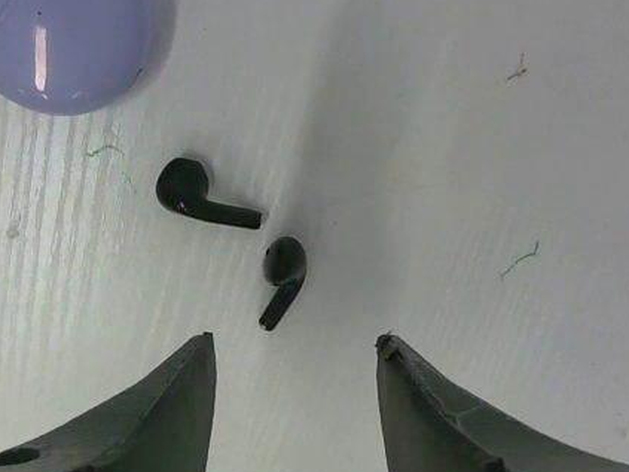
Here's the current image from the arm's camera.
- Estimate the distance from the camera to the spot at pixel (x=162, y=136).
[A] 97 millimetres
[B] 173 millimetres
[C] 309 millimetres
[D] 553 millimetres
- B
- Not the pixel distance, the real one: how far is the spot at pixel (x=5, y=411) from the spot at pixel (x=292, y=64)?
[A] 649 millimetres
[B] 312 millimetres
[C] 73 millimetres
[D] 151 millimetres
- D
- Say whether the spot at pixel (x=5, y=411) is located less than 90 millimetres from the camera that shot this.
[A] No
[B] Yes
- A
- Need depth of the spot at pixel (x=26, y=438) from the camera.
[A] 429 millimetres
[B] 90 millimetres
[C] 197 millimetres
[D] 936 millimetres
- C
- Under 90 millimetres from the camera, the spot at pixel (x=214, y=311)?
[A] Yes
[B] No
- B
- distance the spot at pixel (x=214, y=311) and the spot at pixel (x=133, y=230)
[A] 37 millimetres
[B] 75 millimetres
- A
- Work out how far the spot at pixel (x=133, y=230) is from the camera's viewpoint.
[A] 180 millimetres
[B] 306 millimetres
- A
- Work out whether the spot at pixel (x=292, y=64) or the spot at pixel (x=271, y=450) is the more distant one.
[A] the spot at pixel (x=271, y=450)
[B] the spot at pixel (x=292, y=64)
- A
